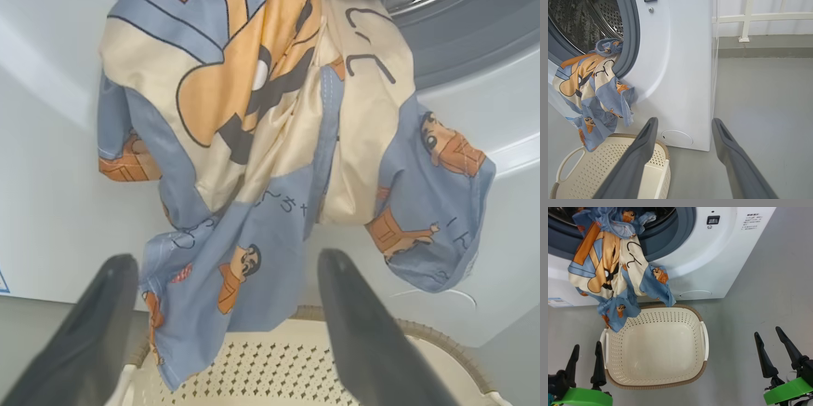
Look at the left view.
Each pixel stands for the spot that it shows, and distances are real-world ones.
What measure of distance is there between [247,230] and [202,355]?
0.09 meters

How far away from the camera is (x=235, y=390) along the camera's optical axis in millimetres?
422

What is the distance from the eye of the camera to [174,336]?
0.28 meters

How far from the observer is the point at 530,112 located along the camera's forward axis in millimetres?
282

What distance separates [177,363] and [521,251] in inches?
10.70

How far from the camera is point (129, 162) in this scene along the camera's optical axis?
238 millimetres

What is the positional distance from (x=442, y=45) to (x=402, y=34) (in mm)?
24

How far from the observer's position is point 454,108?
11.11 inches

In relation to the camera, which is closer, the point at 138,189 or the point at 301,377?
the point at 138,189

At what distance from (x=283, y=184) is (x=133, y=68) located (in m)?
0.09

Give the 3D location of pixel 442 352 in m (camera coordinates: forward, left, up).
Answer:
(0.371, -0.132, -0.116)

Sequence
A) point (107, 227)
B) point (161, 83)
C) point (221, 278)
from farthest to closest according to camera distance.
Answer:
point (107, 227) > point (221, 278) > point (161, 83)

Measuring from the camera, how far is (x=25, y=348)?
0.43 meters

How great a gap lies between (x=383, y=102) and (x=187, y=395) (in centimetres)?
30.8

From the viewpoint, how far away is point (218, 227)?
0.818ft

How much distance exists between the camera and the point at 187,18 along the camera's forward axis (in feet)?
0.66

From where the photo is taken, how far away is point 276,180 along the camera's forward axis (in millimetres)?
232

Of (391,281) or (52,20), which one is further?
(391,281)

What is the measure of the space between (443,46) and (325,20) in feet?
0.22

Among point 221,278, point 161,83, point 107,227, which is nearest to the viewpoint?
point 161,83

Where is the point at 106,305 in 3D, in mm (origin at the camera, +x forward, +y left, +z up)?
(83, 30, -19)

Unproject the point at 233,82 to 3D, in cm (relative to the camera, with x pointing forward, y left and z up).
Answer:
(21.7, 1.8, 5.8)

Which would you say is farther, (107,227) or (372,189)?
(107,227)
